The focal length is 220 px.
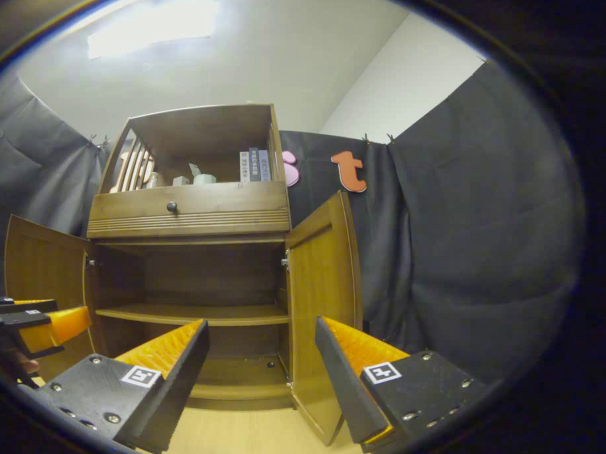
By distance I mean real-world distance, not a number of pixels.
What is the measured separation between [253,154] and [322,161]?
1.452ft

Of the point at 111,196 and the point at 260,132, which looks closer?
the point at 111,196

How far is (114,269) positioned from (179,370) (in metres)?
0.641

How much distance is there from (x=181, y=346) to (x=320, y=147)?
1.223 m

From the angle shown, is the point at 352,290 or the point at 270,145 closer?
the point at 352,290

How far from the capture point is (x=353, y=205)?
3.541 feet

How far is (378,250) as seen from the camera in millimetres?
1045

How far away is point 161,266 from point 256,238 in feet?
1.588

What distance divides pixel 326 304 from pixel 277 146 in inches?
21.09

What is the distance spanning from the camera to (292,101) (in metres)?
2.074

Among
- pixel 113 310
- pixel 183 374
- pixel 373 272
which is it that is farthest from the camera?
pixel 373 272

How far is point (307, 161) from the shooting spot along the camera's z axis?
3.523 ft

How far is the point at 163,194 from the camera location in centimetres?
44.2

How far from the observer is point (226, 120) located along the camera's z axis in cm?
73.0

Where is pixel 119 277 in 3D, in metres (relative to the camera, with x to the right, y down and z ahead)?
(-0.573, 0.181, 0.464)

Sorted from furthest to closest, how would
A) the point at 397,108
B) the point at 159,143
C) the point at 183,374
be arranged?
the point at 397,108
the point at 159,143
the point at 183,374

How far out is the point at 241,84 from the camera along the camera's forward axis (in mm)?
1669

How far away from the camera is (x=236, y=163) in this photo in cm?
97.9

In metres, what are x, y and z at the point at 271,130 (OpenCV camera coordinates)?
(-0.106, -0.430, 0.742)

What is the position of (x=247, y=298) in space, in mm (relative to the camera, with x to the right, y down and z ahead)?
(-207, 319, 759)

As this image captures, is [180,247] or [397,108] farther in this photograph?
[397,108]

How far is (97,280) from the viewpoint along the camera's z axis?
34.9cm

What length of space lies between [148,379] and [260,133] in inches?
38.55
